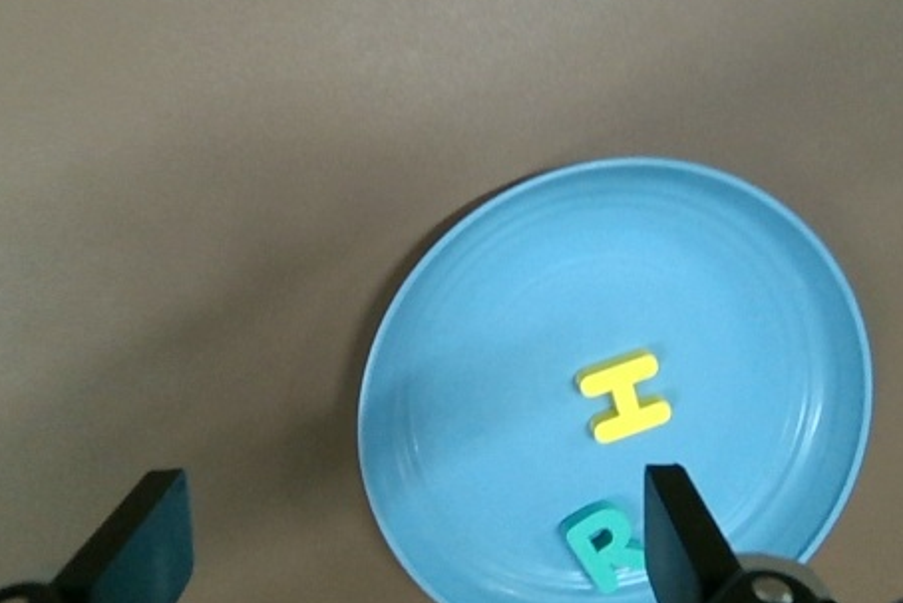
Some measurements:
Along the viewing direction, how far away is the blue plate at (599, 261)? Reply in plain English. Estimated at 29.7 cm.
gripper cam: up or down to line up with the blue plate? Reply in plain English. Go up.
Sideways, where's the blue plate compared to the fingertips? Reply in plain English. For the blue plate: 6.2 cm to the right.
